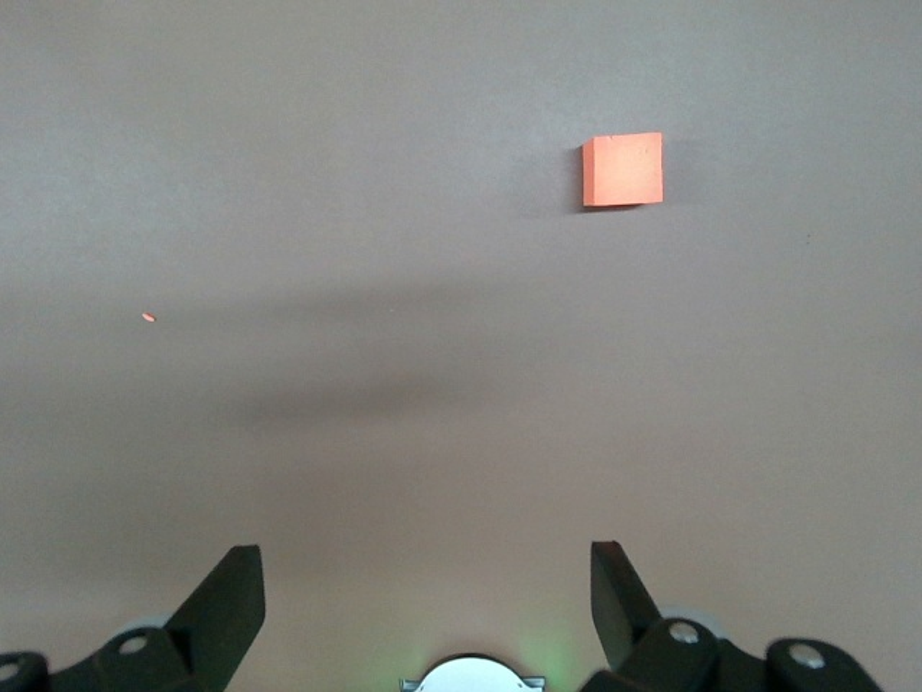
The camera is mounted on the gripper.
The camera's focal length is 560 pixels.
Prompt: How far does the orange block sit to either side of the jaws?
Response: right by 6.2 inches

Prompt: Which one, up or down in the camera frame, makes the tool point straight at the orange block?
Response: up

Prompt: Report the depth value at the orange block.
Response: 19.7 inches

